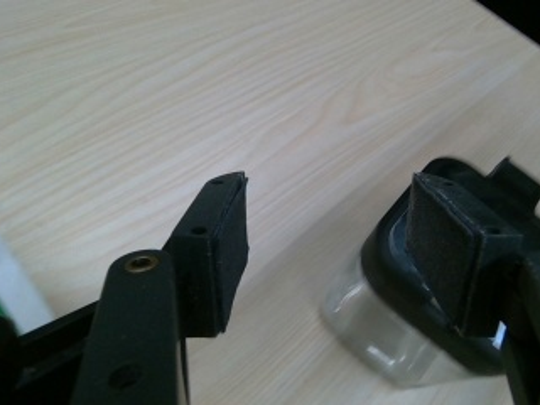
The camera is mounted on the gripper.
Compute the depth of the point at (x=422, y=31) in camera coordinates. 37.3 centimetres.
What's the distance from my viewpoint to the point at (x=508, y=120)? 32.0 centimetres.
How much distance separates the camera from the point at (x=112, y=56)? 28.0 centimetres.
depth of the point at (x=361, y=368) 19.2 centimetres.
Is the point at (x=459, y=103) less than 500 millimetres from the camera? Yes.
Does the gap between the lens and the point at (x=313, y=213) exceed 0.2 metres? Yes.
